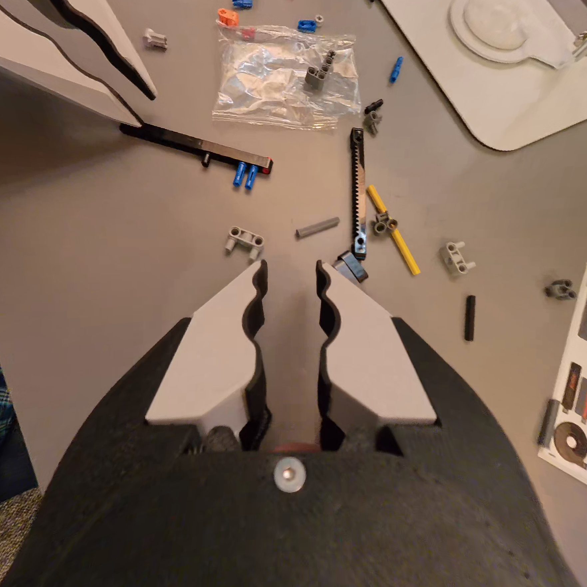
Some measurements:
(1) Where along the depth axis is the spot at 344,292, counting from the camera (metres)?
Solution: Its depth is about 0.107m.
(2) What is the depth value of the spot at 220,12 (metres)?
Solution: It's about 0.206m away.
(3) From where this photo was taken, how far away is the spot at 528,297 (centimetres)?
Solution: Close to 19.3cm.
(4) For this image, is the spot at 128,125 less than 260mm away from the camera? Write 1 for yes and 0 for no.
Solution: 1
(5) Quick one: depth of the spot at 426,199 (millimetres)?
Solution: 200mm, roughly.
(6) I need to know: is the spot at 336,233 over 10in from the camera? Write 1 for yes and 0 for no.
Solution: 0
